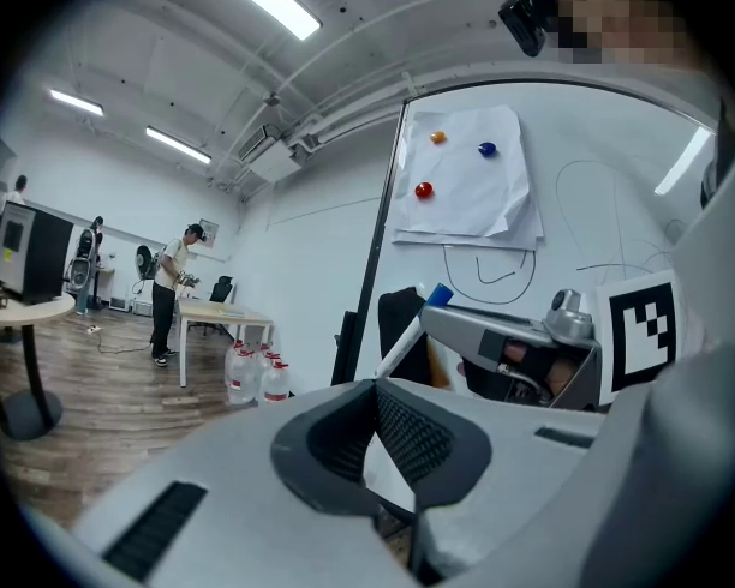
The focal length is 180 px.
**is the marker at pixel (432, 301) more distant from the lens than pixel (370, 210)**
nope

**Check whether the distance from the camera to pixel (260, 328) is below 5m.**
yep

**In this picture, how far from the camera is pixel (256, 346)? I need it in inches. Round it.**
about 73in

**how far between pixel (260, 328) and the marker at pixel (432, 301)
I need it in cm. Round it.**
about 239cm

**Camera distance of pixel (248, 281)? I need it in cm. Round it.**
about 269cm

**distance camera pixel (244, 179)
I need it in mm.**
about 2931mm

